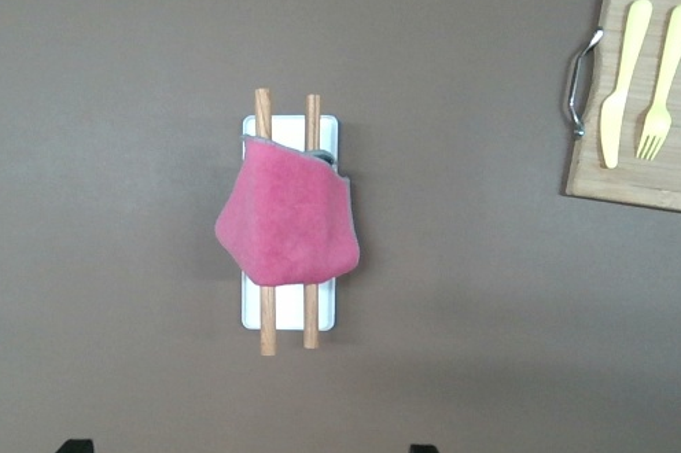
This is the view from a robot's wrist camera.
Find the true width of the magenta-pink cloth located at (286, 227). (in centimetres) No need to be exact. Roughly 14 centimetres.
